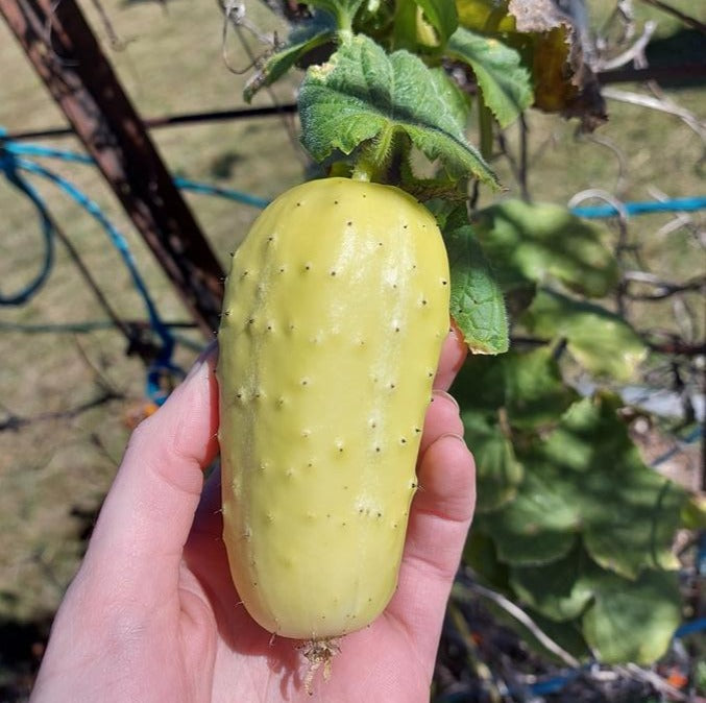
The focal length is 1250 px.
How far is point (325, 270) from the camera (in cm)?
32.8
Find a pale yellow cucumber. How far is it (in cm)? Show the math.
Location: (327, 401)
Edge pixels: (302, 638), (349, 182)
Size in pixels = √((349 − 302)² + (638 − 182)²) = 458 px
True size ≈ 12.3 cm
Depth = focal length × true size / size in pixels = 1250 × 12.3 / 458 = 33.6 cm
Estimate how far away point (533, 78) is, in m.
0.384
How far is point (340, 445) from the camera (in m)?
0.334
